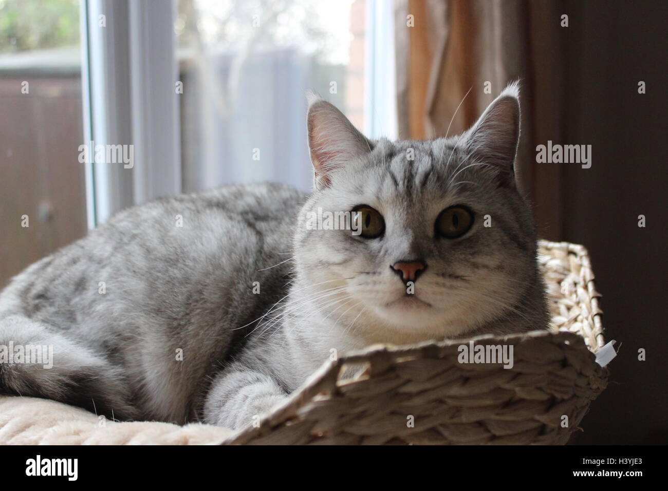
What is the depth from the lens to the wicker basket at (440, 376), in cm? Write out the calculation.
Edge pixels: (238, 444), (583, 246)
Physical span parallel to the image plane ≈ 19.2 cm
Apparent span = √((583 − 238)² + (444 − 246)²) = 398 px
Focal length ≈ 1010 px
Depth = focal length × physical span / apparent span = 1010 × 19.2 / 398 = 48.7 cm
